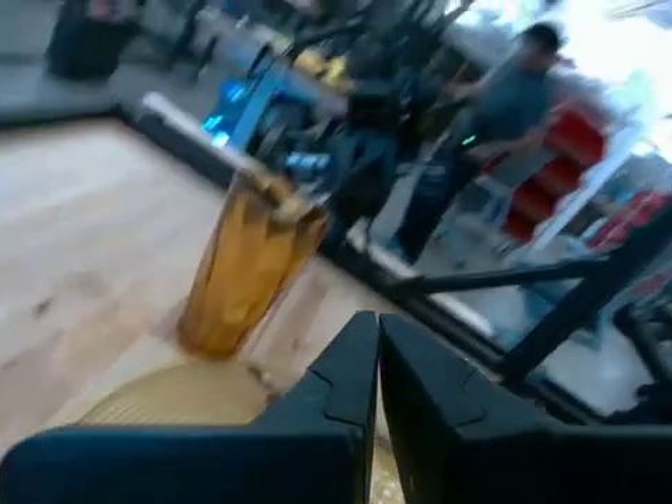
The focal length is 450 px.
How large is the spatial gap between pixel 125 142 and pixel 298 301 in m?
0.350

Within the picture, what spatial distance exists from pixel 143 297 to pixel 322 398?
1.319 feet

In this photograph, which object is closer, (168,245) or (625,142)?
(168,245)

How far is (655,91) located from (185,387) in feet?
12.675

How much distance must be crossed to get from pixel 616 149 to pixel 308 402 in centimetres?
379.4

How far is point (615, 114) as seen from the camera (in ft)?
10.319

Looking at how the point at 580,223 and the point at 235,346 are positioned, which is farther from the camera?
the point at 580,223

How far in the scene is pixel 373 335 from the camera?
0.297ft

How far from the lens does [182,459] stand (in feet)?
0.112

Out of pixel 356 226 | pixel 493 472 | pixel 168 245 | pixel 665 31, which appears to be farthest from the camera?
pixel 665 31

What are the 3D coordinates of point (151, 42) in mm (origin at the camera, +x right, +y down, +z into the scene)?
(-1342, -1525, 3293)

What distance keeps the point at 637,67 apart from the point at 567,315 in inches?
132.68

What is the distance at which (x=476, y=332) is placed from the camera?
0.758 meters

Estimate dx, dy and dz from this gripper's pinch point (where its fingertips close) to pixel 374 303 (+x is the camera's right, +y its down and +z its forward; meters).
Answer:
(0.047, 0.057, 0.573)

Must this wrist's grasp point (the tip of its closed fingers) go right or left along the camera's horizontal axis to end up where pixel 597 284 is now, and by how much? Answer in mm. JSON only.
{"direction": "right", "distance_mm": 343}

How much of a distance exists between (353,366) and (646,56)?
13.022 feet

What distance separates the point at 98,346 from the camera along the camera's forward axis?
35.3cm

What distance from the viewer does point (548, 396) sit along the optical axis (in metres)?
0.715

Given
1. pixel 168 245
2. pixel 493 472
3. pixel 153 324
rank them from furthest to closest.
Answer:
pixel 168 245, pixel 153 324, pixel 493 472

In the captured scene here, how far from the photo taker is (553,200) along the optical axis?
3.416m

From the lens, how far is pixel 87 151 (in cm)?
57.4

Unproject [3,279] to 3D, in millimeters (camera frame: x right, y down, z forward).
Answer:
(-263, 22, 356)

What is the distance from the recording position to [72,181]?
1.667 feet

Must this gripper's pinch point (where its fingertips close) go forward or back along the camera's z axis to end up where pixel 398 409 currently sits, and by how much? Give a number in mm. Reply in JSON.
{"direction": "back", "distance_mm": 23}

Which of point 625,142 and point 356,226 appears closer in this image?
point 356,226

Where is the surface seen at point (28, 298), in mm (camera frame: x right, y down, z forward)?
(-242, 37, 354)

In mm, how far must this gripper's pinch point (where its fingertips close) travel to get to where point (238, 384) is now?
322
